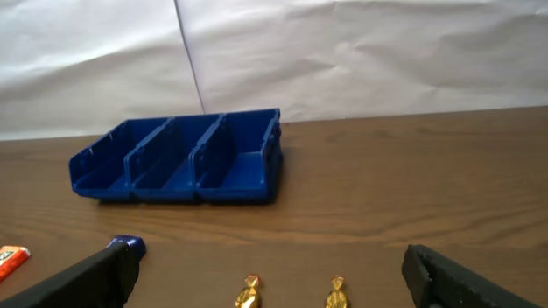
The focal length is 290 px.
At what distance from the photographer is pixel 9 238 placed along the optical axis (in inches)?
15.94

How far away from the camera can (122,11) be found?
0.56m

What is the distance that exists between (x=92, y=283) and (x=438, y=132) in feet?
1.79

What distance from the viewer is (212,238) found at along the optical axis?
0.35 meters

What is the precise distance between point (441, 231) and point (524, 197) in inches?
4.85

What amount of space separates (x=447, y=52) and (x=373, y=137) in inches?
7.96

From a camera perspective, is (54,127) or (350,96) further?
(54,127)

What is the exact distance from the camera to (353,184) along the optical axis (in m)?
0.41

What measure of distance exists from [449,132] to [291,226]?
1.128ft

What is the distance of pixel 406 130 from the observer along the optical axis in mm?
521

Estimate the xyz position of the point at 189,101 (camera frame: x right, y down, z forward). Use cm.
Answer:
(-18.6, -11.6, 63.0)

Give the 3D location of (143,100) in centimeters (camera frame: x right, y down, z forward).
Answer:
(-29.7, -12.2, 65.0)

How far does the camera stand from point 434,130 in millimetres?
508

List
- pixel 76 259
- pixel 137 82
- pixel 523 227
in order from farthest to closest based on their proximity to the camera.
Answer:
1. pixel 137 82
2. pixel 76 259
3. pixel 523 227

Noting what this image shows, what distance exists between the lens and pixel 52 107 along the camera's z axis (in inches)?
27.68

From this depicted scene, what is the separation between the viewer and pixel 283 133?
0.58 m

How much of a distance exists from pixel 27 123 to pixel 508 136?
1.06 m

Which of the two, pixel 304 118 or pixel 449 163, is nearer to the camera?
pixel 449 163

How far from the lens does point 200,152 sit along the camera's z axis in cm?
39.6

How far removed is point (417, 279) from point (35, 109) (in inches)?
35.93

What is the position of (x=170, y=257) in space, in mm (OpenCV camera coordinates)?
(-122, 122, 333)

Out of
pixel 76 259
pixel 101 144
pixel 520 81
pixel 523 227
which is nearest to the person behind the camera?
pixel 523 227

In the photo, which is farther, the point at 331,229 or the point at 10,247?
the point at 10,247
